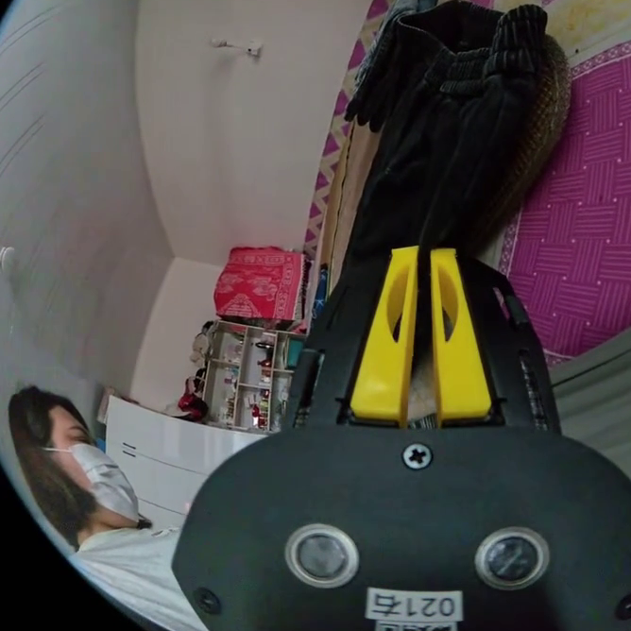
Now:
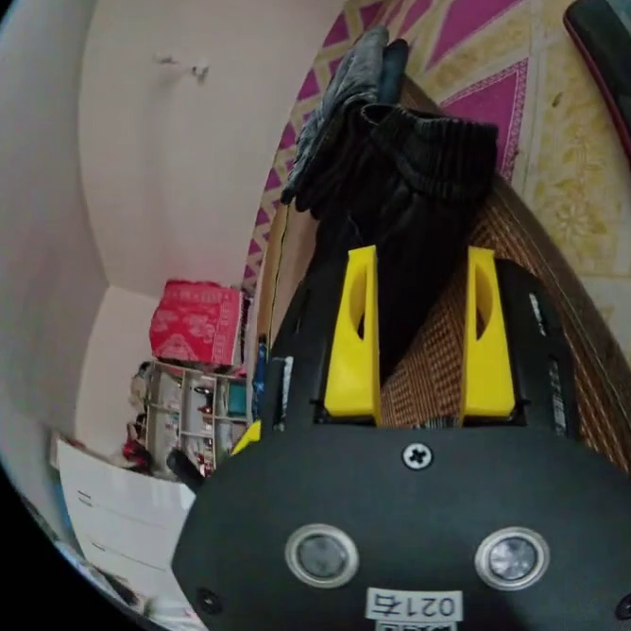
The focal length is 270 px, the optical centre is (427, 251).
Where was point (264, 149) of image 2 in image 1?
[320, 117]
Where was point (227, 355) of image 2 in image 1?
[288, 311]
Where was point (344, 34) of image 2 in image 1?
[384, 6]
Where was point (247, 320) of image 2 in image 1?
[308, 280]
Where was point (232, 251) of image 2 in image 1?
[293, 216]
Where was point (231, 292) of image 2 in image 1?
[294, 255]
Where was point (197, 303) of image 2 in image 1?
[261, 266]
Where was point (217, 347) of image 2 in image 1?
[279, 304]
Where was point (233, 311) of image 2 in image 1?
[295, 271]
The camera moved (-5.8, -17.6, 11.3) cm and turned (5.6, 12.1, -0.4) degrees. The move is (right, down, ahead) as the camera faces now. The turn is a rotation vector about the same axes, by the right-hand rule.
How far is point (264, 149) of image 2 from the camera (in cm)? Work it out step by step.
Same point in image 1: (320, 117)
Lens distortion: too large to triangulate
Depth: about 205.7 cm
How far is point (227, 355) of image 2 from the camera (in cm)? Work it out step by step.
Same point in image 1: (288, 311)
Lens distortion: too large to triangulate
Depth: about 257.9 cm
